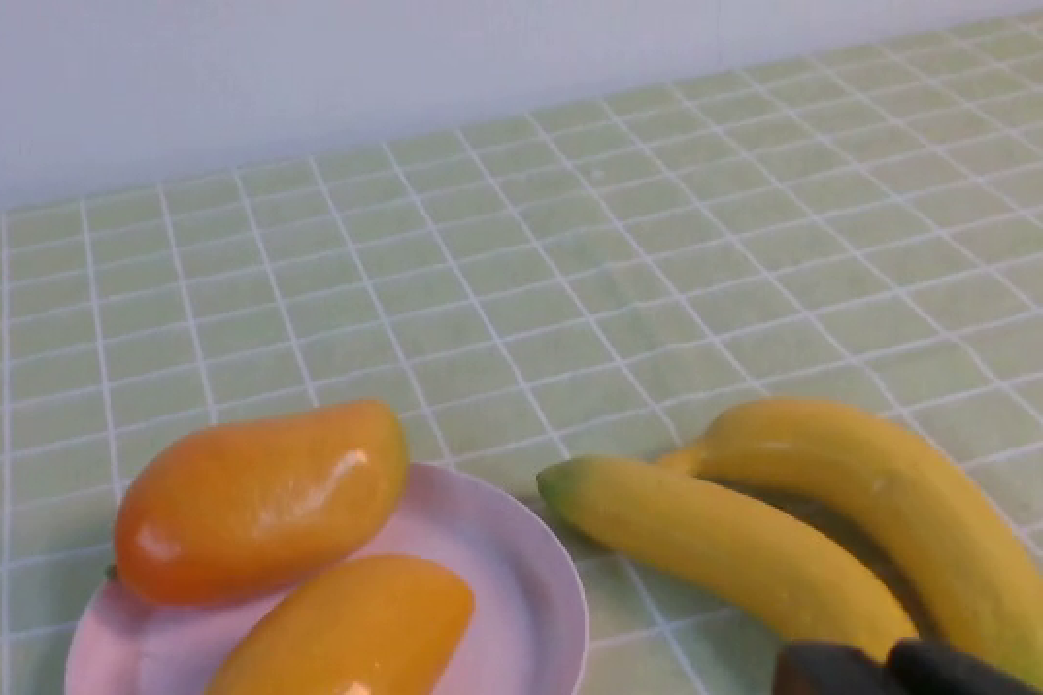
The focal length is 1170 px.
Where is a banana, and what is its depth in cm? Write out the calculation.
Location: (707, 534)
Edge pixels: (709, 590), (756, 499)
Apparent span = √((756 - 709)² + (590 - 499)²) = 102 px
Physical span ≈ 3.7 cm
Depth = focal length · physical span / apparent span = 1170 · 3.7 / 102 = 42.4 cm
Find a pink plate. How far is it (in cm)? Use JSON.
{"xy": [138, 670], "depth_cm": 44.7}
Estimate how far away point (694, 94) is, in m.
0.766
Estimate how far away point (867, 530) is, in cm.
44.1
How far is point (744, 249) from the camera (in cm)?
62.1
